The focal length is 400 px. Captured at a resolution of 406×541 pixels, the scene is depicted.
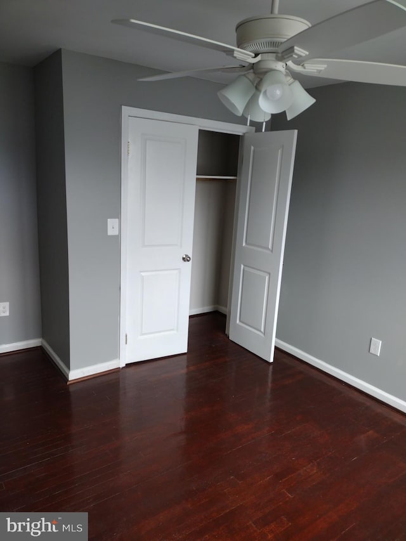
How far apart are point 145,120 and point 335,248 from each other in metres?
1.79

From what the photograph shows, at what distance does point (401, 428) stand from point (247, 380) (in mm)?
1121

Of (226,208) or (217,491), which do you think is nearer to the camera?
(217,491)

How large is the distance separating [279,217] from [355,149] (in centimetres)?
76

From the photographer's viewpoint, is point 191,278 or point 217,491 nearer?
point 217,491

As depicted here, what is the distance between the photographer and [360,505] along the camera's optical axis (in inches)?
80.7

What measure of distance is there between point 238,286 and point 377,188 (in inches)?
58.2

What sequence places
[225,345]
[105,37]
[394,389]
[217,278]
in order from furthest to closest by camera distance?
[217,278] → [225,345] → [394,389] → [105,37]

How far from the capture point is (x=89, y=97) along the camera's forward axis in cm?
272

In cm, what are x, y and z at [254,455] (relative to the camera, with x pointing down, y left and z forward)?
(109, -30, 237)

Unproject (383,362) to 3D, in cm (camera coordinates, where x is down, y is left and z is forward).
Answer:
(68, -134, 299)

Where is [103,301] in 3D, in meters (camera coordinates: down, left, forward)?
(0.24, 0.77, 3.09)

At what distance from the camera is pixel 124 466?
222 cm

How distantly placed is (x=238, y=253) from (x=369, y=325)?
1.29 meters

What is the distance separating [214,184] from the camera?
4398 mm

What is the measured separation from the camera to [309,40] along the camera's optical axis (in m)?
1.19

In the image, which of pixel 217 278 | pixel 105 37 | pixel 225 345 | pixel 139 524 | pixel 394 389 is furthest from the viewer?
pixel 217 278

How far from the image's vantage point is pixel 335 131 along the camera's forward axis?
3.19m

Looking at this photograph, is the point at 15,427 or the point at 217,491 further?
the point at 15,427

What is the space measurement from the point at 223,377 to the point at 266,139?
198 centimetres

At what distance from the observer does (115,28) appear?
2148 millimetres

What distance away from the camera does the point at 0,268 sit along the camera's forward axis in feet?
10.8

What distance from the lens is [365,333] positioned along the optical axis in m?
3.09
